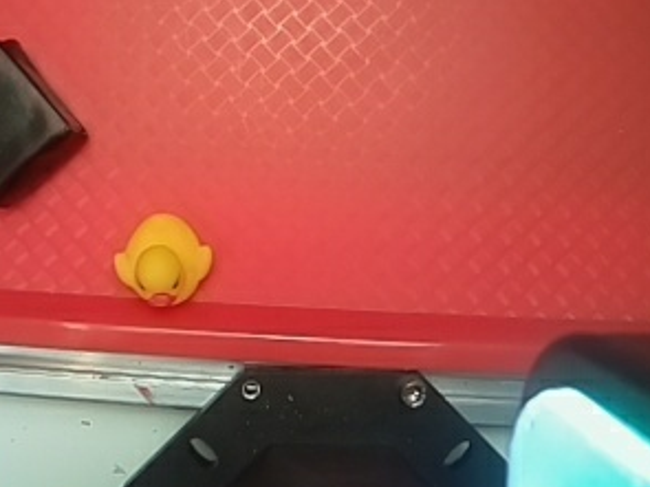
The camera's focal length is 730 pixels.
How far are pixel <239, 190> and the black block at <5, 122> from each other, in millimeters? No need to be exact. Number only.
87

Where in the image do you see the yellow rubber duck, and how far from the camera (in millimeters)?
<164, 256>, 247 mm

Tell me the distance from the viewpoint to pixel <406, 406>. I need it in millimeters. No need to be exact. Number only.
254

